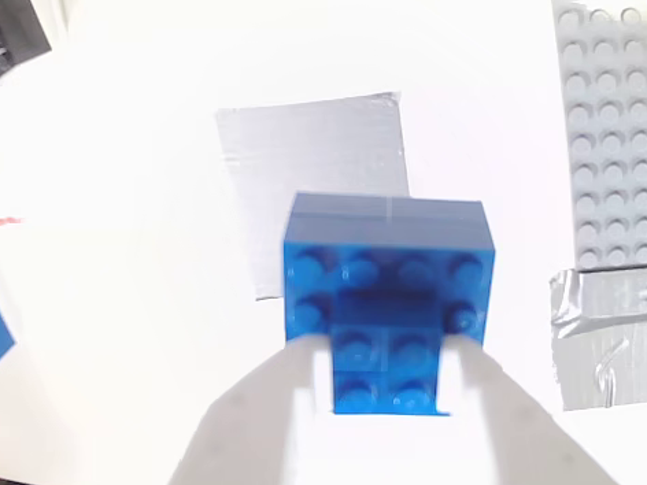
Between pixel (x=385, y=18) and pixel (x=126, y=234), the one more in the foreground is pixel (x=385, y=18).
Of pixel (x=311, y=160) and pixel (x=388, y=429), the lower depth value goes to pixel (x=311, y=160).
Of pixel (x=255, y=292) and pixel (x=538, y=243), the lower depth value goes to pixel (x=538, y=243).
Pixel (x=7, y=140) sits 9 inches from the camera.
